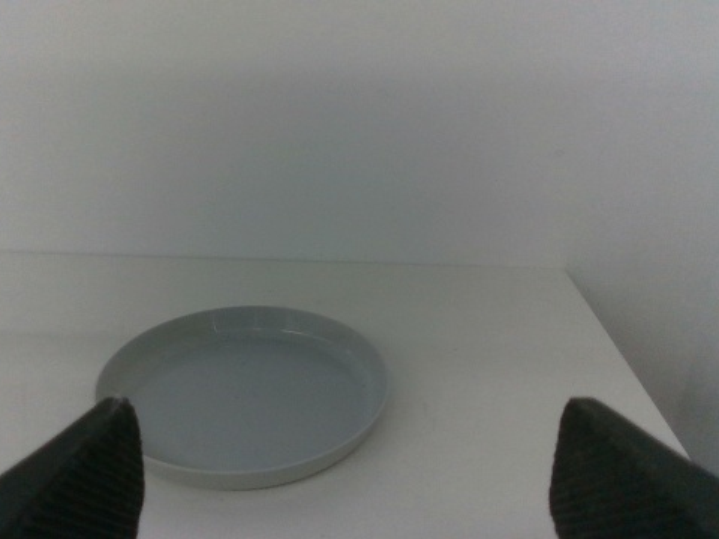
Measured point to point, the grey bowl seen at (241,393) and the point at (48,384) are 13 cm apart.
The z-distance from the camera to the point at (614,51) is 59 cm.
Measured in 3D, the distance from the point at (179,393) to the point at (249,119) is 27 cm.
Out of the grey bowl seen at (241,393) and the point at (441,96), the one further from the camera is the point at (441,96).
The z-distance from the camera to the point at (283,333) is 51 cm.
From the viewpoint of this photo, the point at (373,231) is 65 cm away.
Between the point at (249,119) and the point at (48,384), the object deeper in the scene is the point at (249,119).
